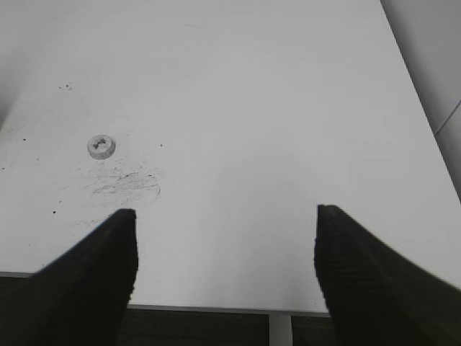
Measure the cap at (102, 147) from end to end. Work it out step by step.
Actual size ≈ 3.2 cm
Edges: (87, 147), (115, 147)
Apparent size = 115 - 87 = 28 px
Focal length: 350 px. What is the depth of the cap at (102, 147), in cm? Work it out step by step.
Distance from the camera = focal length * actual size / apparent size = 350 * 3.2 / 28 = 40.0 cm
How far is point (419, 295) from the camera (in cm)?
7.0
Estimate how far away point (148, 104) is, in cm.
47.6
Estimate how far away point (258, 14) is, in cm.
61.0
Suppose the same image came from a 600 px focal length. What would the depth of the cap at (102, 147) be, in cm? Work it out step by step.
Distance from the camera = focal length * actual size / apparent size = 600 * 3.2 / 28 = 68.6 cm
